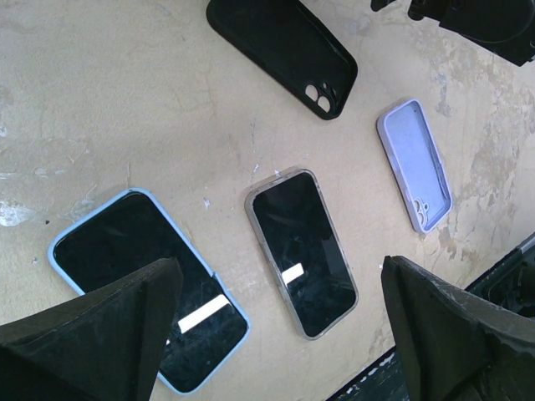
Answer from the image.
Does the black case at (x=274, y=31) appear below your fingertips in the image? no
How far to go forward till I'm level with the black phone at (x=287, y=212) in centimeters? 12.9
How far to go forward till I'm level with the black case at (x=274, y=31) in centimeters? 24.8
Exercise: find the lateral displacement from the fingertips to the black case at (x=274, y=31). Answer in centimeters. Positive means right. -1.6
